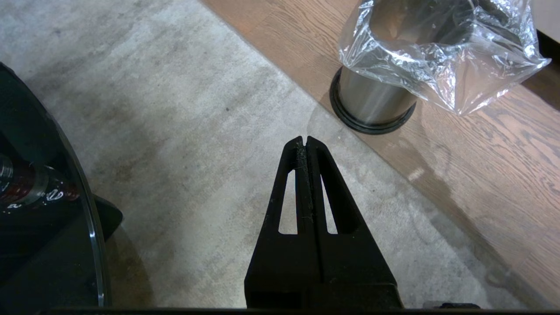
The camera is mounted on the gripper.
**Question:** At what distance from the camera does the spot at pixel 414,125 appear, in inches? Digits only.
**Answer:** 30

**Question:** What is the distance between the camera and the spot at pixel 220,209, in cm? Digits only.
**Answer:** 73

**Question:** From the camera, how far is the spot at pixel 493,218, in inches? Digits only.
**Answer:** 27

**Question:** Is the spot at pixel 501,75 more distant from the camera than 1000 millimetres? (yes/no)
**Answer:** no

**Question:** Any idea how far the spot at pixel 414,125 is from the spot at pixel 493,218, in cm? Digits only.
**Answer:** 30

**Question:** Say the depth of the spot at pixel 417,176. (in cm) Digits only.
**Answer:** 73

